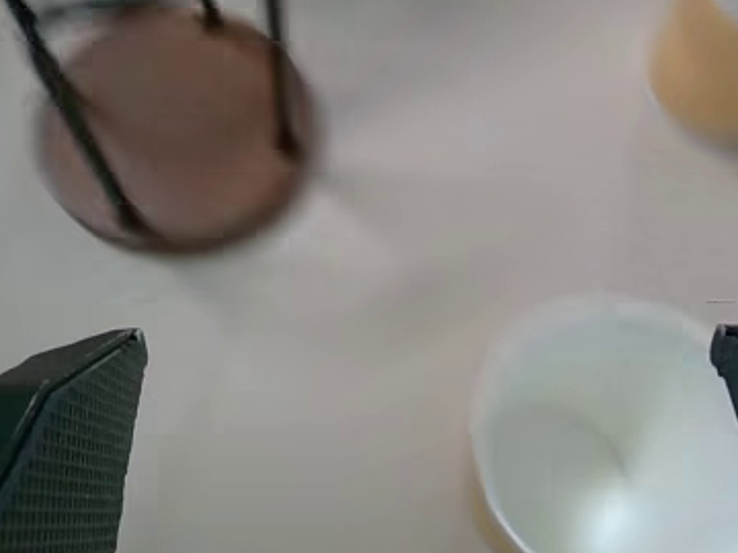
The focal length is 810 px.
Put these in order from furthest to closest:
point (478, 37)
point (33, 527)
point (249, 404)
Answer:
point (478, 37), point (249, 404), point (33, 527)

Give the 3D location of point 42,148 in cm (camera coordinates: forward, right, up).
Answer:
(29.7, -12.1, 4.7)

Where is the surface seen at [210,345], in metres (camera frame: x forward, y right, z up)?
(0.281, -0.055, -0.024)

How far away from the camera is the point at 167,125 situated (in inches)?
11.91

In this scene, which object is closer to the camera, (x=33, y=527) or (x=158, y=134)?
(x=33, y=527)

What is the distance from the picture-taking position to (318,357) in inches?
11.07

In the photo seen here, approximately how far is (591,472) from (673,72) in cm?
15.3

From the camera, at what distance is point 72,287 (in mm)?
285

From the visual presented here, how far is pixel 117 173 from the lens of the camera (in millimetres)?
293

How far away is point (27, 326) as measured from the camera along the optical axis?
27.9cm

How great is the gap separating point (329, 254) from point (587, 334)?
0.345ft

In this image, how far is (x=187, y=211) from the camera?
290mm

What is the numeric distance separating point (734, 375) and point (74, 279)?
238mm

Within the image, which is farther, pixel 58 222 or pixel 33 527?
pixel 58 222

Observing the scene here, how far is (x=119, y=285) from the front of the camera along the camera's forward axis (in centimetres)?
28.7

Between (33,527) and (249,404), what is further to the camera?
(249,404)

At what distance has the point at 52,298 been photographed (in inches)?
11.16

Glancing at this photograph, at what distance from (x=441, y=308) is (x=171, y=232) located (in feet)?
0.326

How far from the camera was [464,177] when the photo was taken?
311mm

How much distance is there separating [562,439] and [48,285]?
18.6cm

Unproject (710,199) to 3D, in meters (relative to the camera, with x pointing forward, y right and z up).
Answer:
(0.315, 0.131, 0.029)

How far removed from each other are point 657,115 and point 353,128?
12.2 cm

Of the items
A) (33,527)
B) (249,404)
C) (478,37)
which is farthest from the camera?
(478,37)
